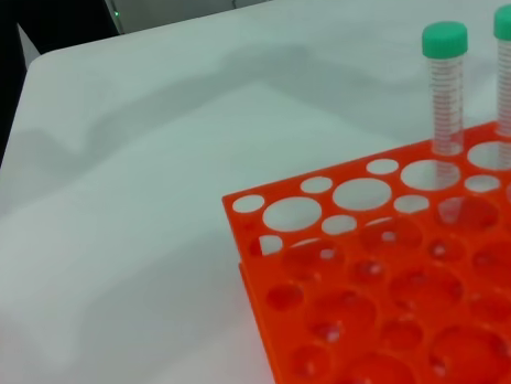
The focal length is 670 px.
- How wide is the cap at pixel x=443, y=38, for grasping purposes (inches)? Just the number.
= 0.9
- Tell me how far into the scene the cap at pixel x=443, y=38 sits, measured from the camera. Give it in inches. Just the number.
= 13.0
